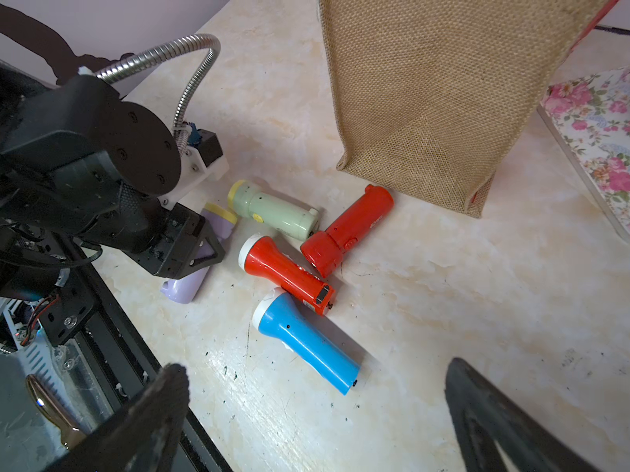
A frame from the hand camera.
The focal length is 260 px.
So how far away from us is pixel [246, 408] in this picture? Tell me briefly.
Estimated at 0.290 m.
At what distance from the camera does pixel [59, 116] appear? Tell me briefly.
Roughly 0.143 m from the viewpoint.
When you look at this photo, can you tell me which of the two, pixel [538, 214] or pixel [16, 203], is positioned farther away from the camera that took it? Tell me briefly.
Pixel [538, 214] lies farther out.
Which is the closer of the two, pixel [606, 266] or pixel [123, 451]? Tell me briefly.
That's pixel [123, 451].
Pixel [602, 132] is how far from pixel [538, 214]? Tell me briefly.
Best guess: 0.132 m.
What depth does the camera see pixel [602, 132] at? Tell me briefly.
Estimated at 0.315 m.
